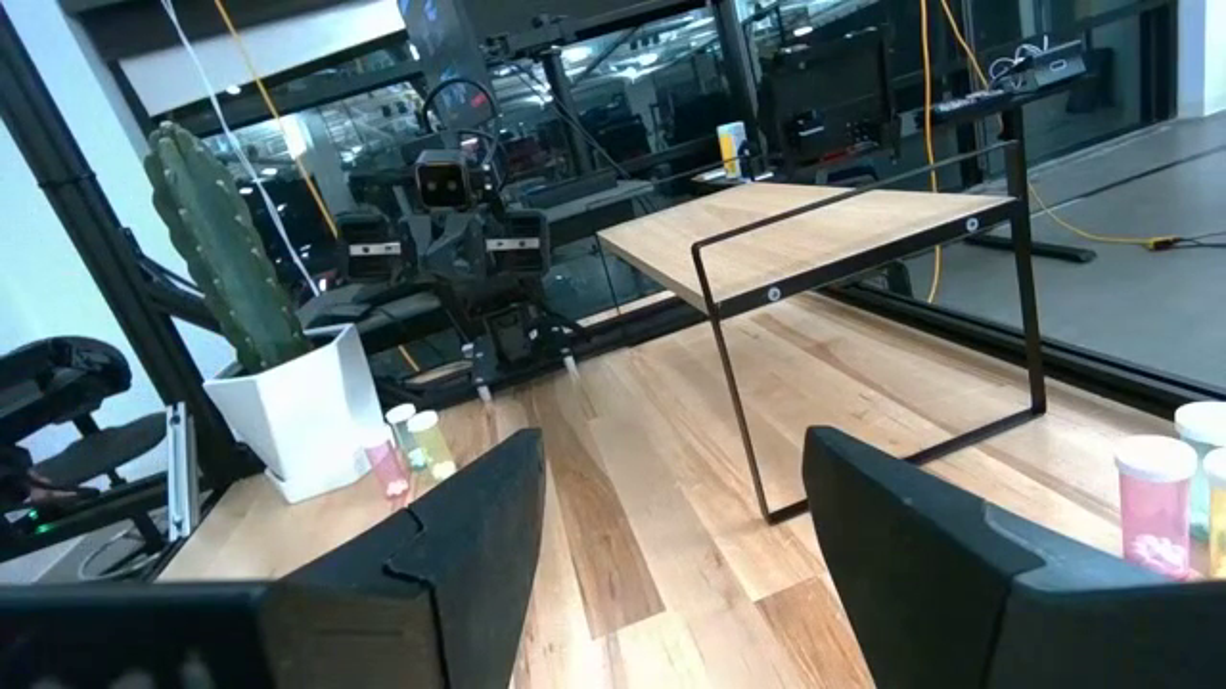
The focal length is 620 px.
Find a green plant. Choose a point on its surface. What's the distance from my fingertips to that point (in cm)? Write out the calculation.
Where the fingertips would meet: pixel (685, 448), depth ≈ 10.9 cm
Green plant: pixel (198, 201), depth ≈ 51.9 cm
Ahead = object depth - fingertip depth = 51.9 - 10.9 = 41.0 cm
Right of the fingertips ≈ -37.2 cm
Down from the fingertips ≈ -13.8 cm
Total distance = √(ahead² + right² + down²) = √(41.0² + (-37.2)² + (-13.8)²) = 57.1 cm
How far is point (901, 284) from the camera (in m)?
0.677
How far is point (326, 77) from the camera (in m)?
3.238
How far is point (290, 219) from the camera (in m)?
3.355
